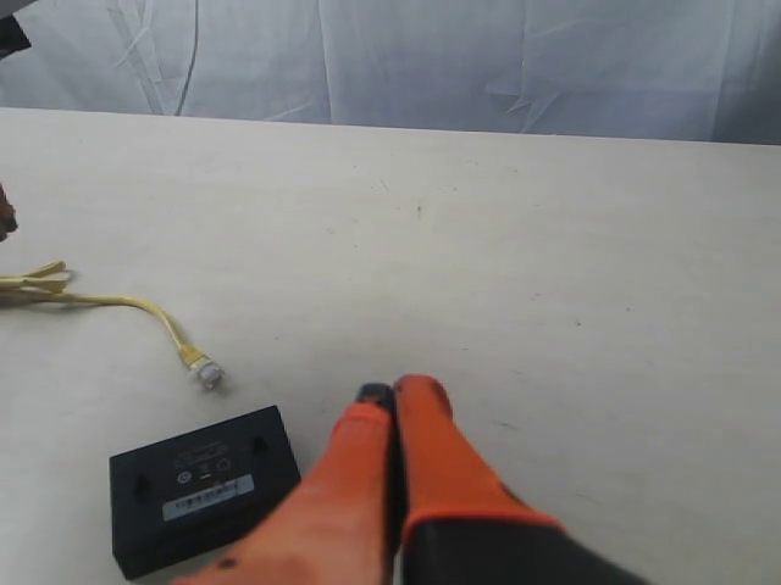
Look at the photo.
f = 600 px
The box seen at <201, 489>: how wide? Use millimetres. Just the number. 58
